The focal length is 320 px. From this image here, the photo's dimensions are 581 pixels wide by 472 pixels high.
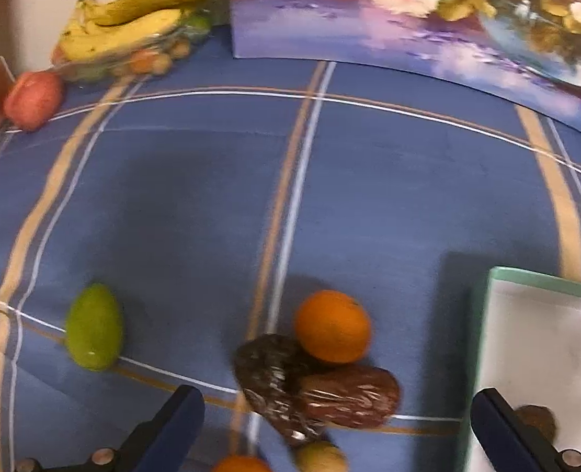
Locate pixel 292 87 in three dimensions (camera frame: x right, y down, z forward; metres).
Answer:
(-0.002, -0.127, 0.253)

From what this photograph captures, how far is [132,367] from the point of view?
158mm

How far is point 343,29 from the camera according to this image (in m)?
0.247

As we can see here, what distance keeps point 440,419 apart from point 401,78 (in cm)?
27.4

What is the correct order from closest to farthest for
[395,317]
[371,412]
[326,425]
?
1. [371,412]
2. [326,425]
3. [395,317]

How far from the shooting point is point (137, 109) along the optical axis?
0.262 m

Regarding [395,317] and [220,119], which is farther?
[220,119]

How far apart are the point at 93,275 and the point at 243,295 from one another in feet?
0.358

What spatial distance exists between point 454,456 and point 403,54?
31.5 cm

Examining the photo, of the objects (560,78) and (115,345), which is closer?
(115,345)

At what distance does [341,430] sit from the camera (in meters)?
0.136

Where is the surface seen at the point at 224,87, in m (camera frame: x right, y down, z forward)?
(-0.062, -0.134, 0.262)

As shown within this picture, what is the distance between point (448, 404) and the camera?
135mm

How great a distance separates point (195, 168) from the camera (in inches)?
8.53

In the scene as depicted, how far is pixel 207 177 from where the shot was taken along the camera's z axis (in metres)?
0.212

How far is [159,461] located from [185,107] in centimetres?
26.0

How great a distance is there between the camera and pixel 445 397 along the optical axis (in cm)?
13.8
